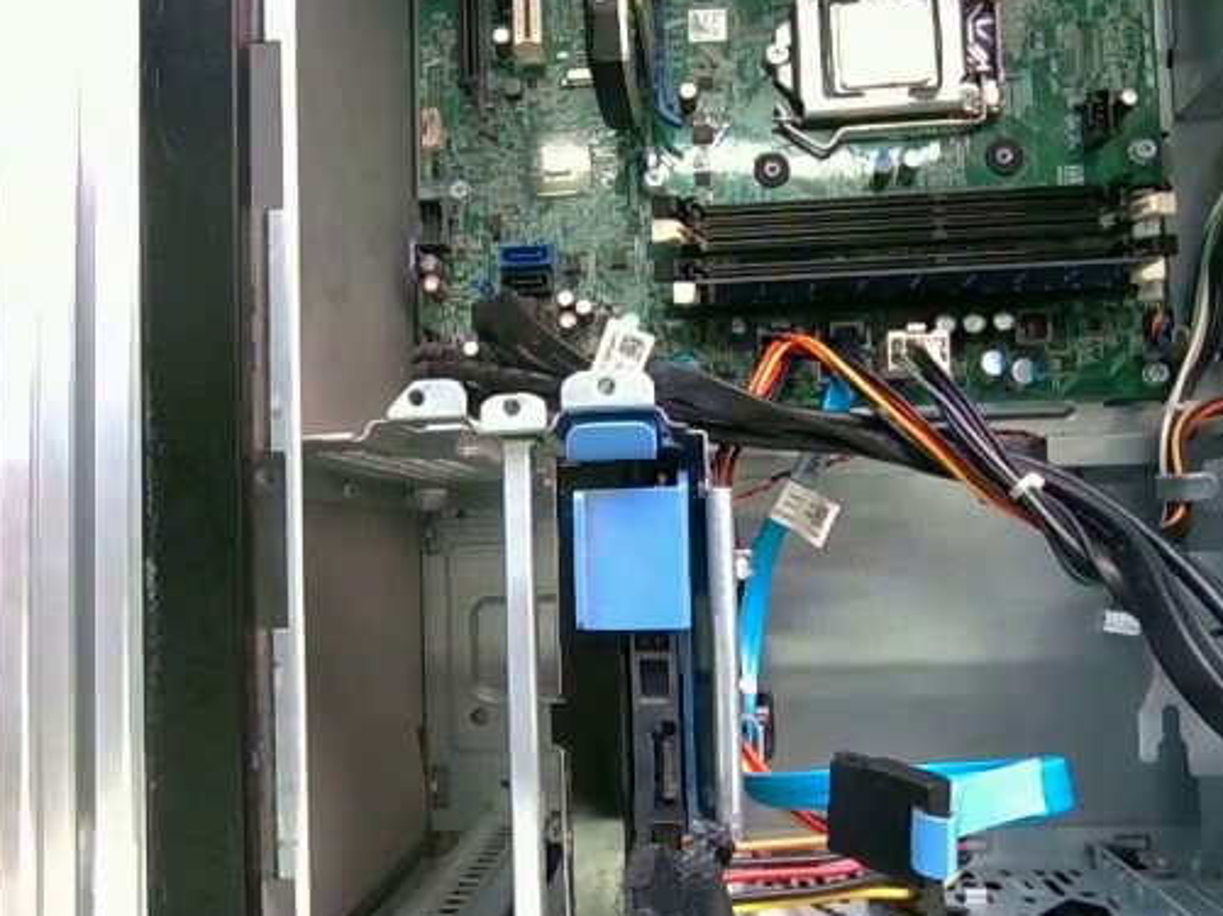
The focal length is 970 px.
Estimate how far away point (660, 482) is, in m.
0.184
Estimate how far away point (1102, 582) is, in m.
0.256
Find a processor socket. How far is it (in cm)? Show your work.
Pixel: (894, 52)
Edges: (771, 72), (997, 48)
Size in pixels = √((997 - 771)² + (72 - 48)²) = 227 px
Real size ≈ 7.4 cm
Depth = focal length × real size / size in pixels = 970 × 7.4 / 227 = 31.6 cm
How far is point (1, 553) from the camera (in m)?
0.355
